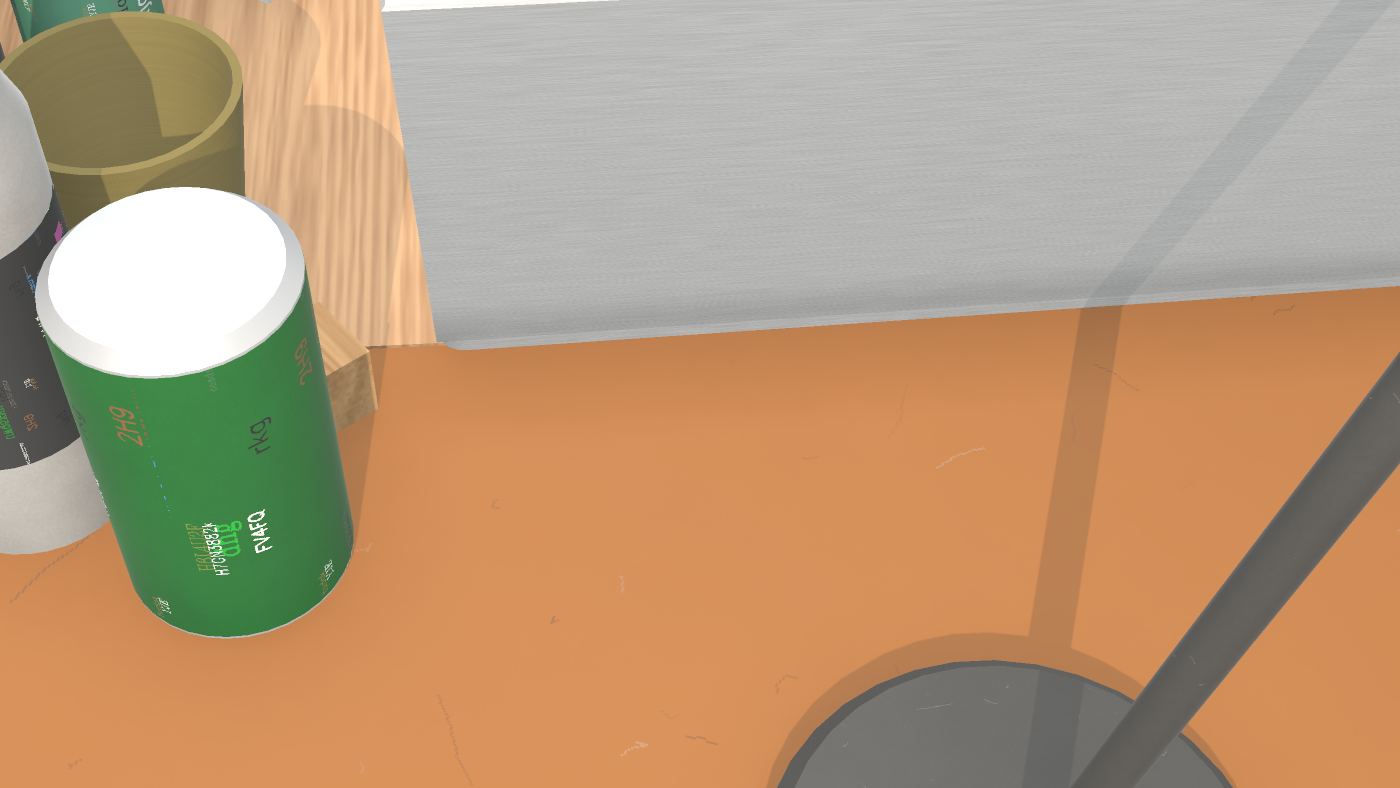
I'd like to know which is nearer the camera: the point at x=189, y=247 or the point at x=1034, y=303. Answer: That's the point at x=189, y=247.
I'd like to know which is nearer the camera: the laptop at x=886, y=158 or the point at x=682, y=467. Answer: That's the laptop at x=886, y=158.
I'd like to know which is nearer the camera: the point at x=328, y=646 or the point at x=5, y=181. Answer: That's the point at x=5, y=181.
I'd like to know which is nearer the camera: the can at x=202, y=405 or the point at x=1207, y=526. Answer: That's the can at x=202, y=405.
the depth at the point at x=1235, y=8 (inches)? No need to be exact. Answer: Looks like 17 in.
